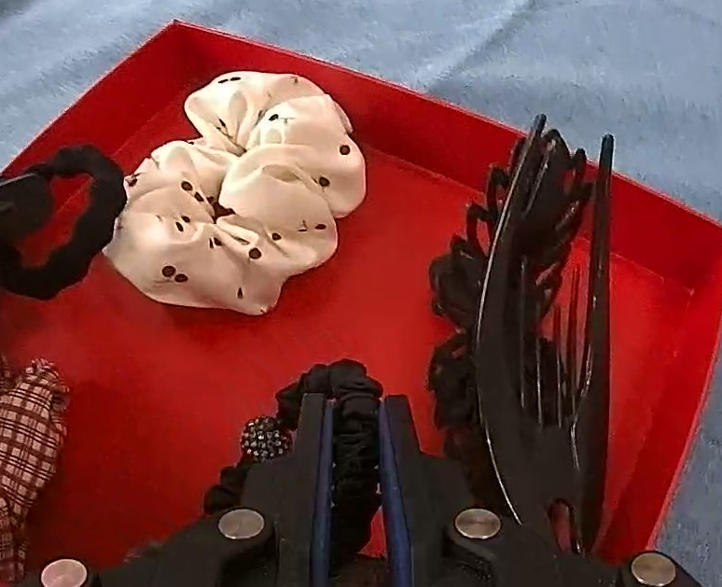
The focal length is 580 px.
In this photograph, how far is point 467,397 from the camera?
0.467ft

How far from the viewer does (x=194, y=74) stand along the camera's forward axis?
238 mm

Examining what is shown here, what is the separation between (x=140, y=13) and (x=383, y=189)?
0.674 feet

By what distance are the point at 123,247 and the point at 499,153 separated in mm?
123

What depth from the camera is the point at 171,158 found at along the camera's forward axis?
0.598 ft

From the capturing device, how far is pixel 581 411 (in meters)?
0.131

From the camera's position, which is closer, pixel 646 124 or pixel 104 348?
pixel 104 348

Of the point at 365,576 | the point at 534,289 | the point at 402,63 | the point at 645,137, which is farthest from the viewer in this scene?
the point at 402,63

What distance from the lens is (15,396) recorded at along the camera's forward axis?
5.65 inches

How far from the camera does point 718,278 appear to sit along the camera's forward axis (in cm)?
15.0

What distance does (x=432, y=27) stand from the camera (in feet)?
0.845

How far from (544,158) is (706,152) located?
0.121m

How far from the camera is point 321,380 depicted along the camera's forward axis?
133mm

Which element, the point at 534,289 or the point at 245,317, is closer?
the point at 534,289

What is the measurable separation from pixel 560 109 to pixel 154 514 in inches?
8.44

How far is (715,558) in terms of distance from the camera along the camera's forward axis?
0.435ft

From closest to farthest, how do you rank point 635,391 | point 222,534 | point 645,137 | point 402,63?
point 222,534 < point 635,391 < point 645,137 < point 402,63

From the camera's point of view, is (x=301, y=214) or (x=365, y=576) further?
(x=301, y=214)

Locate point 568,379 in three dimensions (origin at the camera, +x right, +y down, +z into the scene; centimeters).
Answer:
(5.2, 2.2, 13.5)

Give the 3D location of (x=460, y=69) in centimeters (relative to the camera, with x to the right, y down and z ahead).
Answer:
(4.5, -9.9, 23.8)

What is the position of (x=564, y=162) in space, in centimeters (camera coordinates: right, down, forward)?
(5.4, -3.4, 14.1)

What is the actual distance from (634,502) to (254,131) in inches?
6.33

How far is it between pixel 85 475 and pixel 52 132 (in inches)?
5.02
